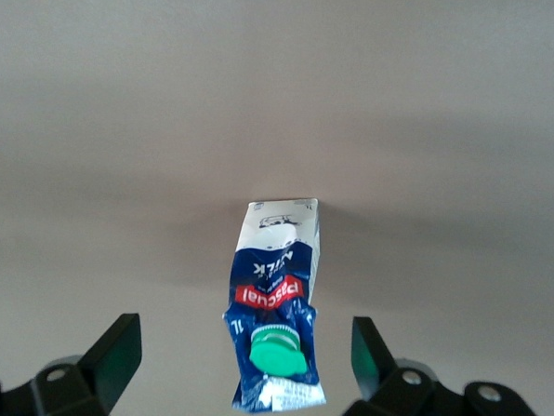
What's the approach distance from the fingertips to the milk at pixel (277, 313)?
5.9 cm

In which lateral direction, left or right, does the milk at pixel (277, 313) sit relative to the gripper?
right

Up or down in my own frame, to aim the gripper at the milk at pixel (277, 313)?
down

